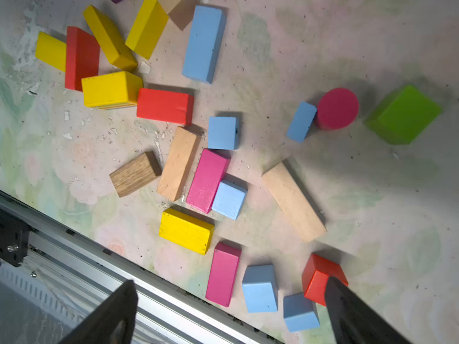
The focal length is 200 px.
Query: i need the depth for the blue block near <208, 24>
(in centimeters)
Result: 19.1
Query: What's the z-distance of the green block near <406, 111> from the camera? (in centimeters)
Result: 14.8
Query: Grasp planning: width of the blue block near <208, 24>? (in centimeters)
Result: 3.1
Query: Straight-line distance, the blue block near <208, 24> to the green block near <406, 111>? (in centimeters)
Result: 18.0
